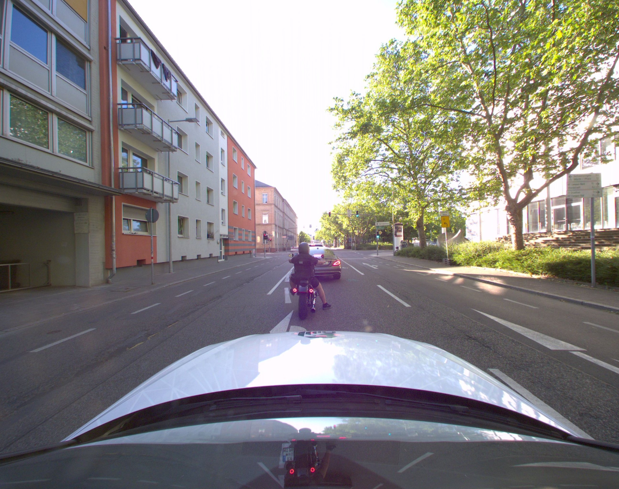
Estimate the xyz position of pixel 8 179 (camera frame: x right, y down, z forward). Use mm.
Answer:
(-8650, -1787, 6555)

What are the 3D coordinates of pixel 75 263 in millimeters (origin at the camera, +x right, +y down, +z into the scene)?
(-9356, 792, 9078)

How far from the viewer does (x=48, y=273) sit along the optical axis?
9089 millimetres

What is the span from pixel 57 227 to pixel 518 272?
1912 cm

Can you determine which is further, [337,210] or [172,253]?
[337,210]

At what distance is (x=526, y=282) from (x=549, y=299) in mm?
2119

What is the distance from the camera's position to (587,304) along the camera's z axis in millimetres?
5802

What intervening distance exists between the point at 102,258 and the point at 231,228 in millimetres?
13885

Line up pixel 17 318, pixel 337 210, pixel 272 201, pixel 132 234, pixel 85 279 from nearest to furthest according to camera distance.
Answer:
pixel 17 318, pixel 85 279, pixel 132 234, pixel 272 201, pixel 337 210

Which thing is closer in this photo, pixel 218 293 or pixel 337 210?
pixel 218 293

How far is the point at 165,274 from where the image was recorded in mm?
12735

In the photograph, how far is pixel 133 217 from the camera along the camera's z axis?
439 inches

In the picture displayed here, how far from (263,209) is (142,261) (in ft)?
125

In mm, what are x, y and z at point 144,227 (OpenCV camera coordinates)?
(-8916, -799, 12170)

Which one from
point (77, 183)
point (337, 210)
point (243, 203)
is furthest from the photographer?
point (337, 210)

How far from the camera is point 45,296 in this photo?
735 centimetres

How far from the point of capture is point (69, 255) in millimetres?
9062

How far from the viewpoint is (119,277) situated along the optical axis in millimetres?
10145

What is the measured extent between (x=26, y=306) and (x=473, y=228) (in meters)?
40.2

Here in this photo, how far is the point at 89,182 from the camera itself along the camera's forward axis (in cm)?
796

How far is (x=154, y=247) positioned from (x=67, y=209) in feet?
12.7

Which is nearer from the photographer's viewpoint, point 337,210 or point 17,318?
point 17,318

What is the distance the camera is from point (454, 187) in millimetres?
20495
